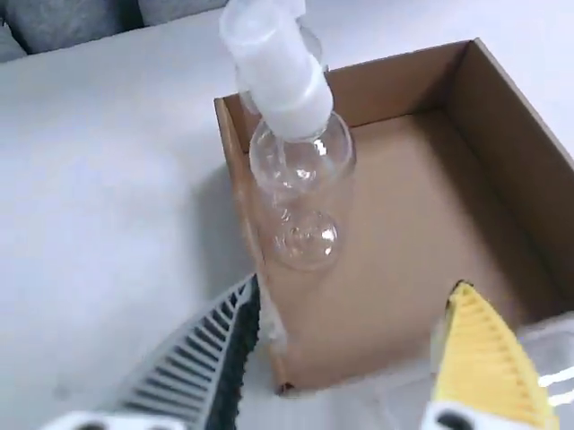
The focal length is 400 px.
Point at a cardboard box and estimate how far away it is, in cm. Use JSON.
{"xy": [465, 178], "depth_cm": 24.7}
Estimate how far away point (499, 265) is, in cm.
21.8
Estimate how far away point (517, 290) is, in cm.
21.1
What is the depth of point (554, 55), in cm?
29.3
